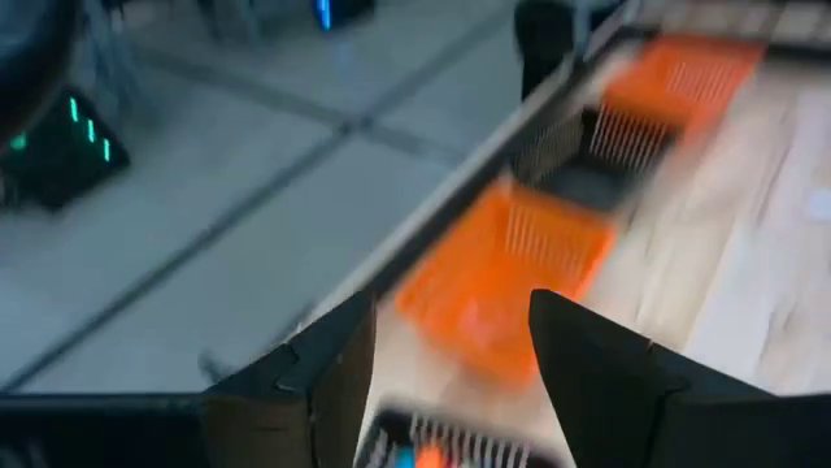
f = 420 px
Along the tool axis, the black basket @ [587, 160] sits beyond the tool tip by 0.380 m.
The black basket @ [587, 160] is positioned to the gripper's right.
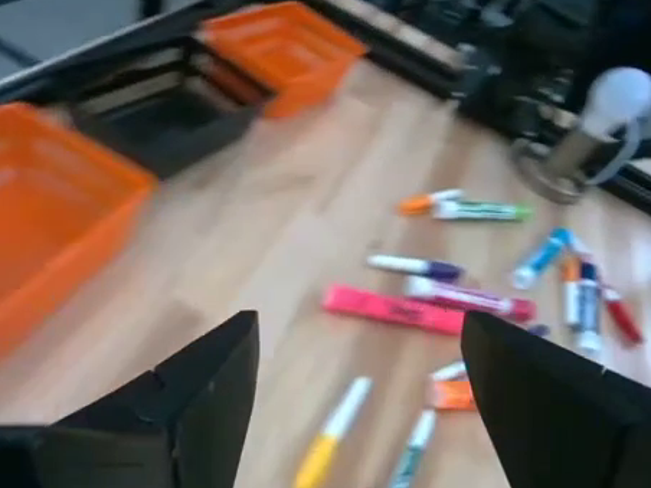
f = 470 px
Along the tool axis, the pink marker @ [427, 290] sits beyond the tool tip by 0.254 m.
The blue marker @ [548, 251] is positioned to the gripper's right.
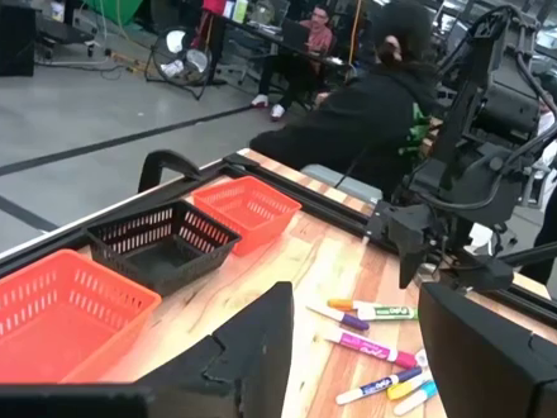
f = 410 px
Along the tool axis, the pink marker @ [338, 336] sits beyond the tool tip by 0.338 m.
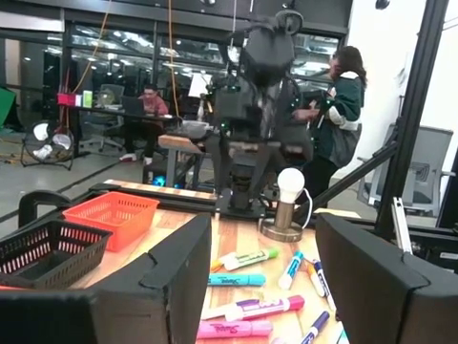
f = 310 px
Along the tool axis, the blue marker @ [286, 278] sits beyond the tool tip by 0.320 m.
